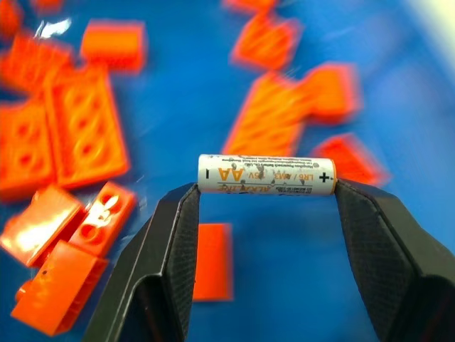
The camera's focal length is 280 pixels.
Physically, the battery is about 0.049 metres in length.
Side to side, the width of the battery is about 0.013 metres.
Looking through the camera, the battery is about 0.097 metres away.
